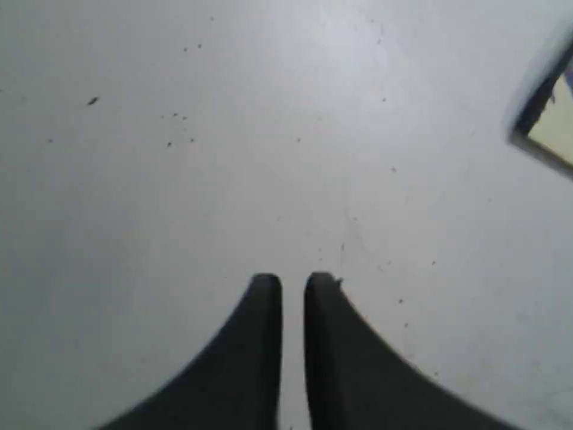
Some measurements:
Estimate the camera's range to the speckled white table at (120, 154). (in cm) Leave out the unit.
20.1
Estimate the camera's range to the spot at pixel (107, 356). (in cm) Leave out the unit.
20.0
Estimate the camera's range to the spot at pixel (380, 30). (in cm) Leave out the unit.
22.5
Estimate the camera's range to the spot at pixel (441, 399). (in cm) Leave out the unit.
7.0
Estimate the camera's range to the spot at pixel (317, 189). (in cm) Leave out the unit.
21.7
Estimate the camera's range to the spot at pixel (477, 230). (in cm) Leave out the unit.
23.2
